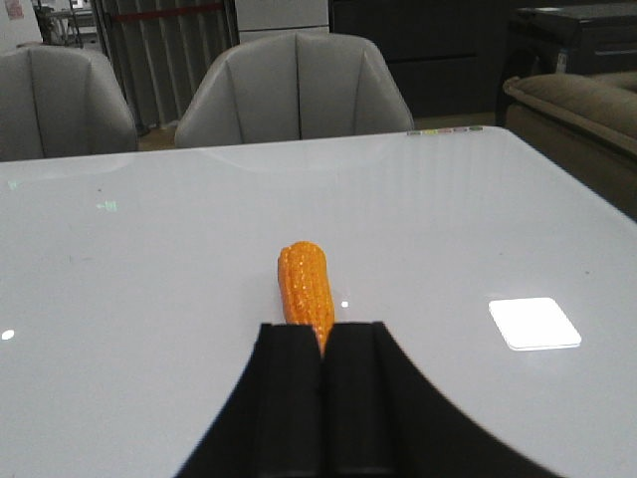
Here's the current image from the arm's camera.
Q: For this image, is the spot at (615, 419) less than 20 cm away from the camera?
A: no
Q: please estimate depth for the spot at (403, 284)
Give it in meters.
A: 0.466 m
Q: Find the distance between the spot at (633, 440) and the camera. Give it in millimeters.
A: 300 mm
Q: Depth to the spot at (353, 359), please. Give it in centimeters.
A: 10.4 cm
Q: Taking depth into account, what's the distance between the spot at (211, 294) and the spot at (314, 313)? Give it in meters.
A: 0.138 m
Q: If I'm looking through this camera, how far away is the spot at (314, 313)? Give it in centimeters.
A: 37.3 cm
